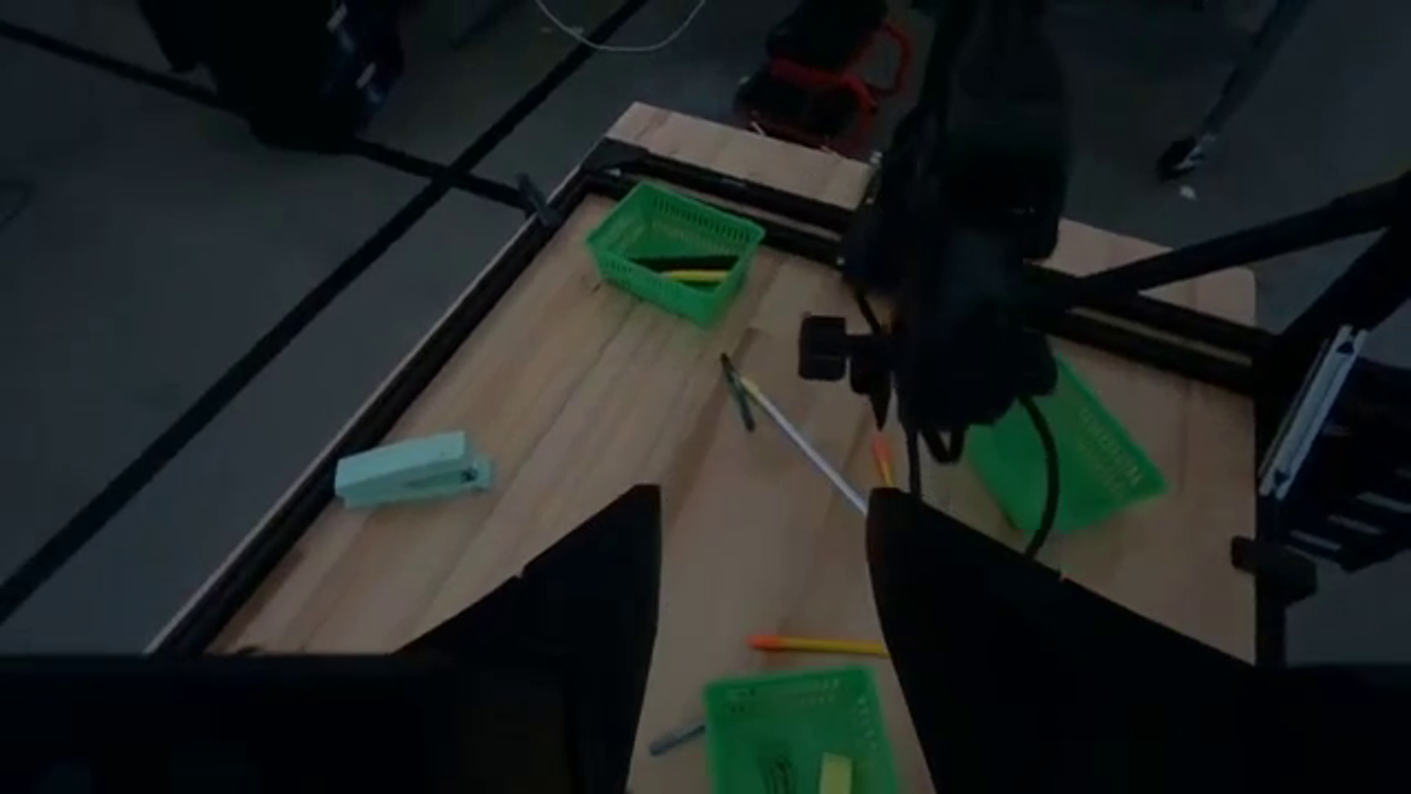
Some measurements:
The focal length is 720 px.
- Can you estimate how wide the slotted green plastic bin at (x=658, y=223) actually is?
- 15.9 centimetres
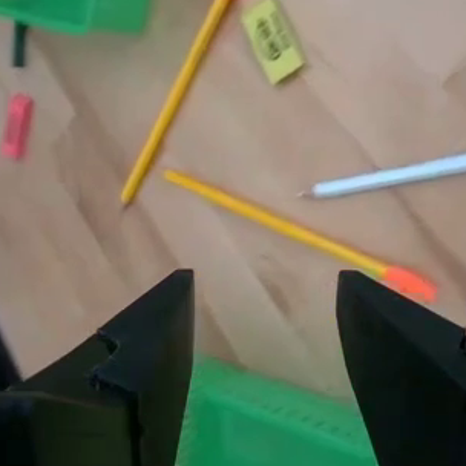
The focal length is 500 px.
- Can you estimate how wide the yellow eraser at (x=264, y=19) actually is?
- 2.3 centimetres
